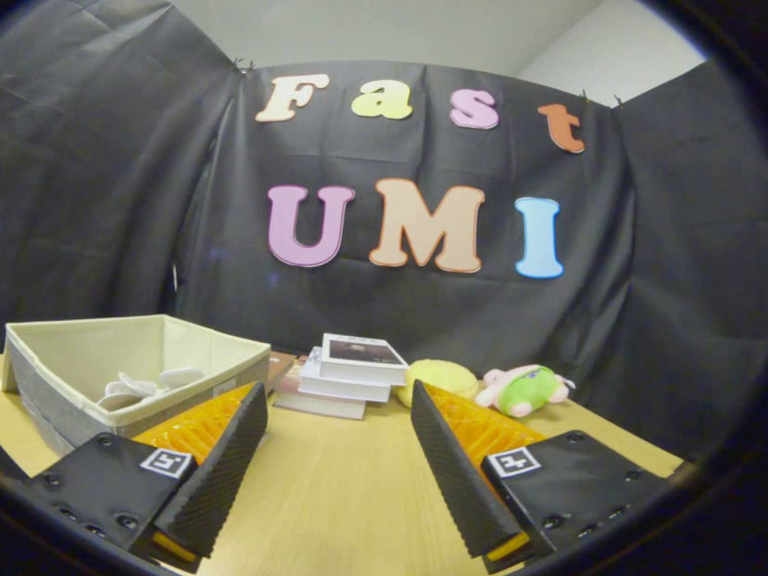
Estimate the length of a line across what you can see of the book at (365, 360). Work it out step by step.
True size ≈ 16.7 cm
Edge pixels: (320, 355), (407, 365)
Size in the image = √((407 − 320)² + (365 − 355)²) = 88 px
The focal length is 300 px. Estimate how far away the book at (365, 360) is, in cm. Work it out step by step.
Depth = focal length × true size ÷ size in the image = 300 × 16.7 ÷ 88 = 56.9 cm
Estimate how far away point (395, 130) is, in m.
0.961
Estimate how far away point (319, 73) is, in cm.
102.1
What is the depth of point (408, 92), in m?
0.964
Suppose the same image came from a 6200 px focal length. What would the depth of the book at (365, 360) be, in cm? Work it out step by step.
Depth = focal length × true size ÷ size in the image = 6200 × 16.7 ÷ 88 = 1176.6 cm
